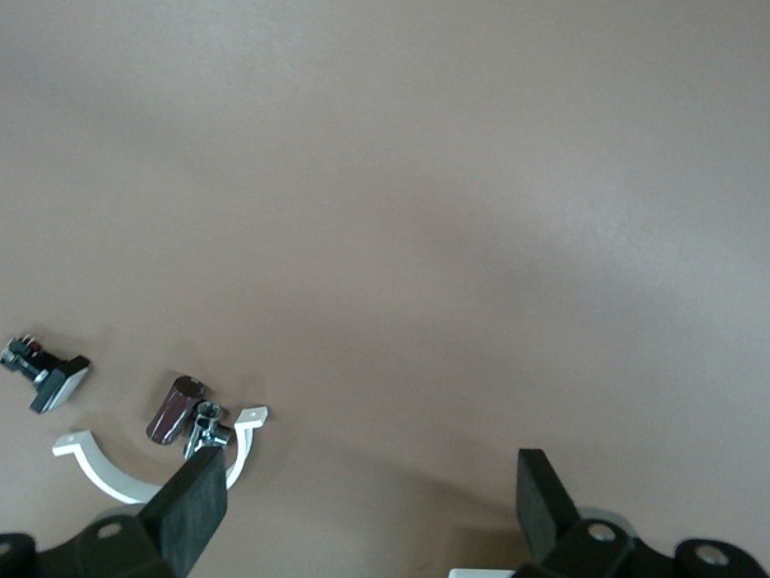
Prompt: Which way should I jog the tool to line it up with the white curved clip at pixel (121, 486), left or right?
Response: I'd say left.

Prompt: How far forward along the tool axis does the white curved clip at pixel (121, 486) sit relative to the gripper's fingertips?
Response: 12.0 inches ahead.

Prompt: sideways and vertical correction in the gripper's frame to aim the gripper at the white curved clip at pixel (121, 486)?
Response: Move 10.5 inches to the left and 6.3 inches down.

